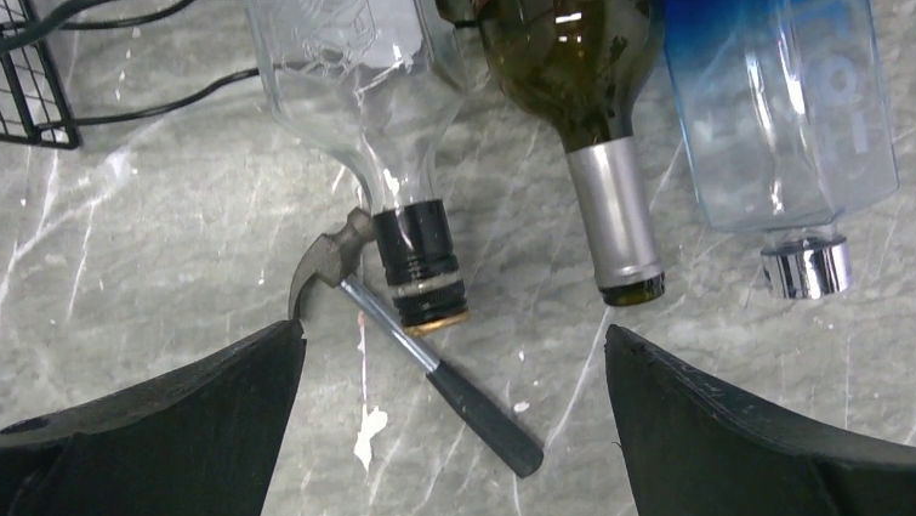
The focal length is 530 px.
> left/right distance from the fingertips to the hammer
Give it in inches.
left: 2.5 inches
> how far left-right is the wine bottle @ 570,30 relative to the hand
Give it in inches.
right: 1.6 inches
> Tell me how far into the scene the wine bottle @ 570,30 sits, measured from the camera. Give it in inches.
about 7.6 inches
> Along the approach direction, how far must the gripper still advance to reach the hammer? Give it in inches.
about 3.2 inches
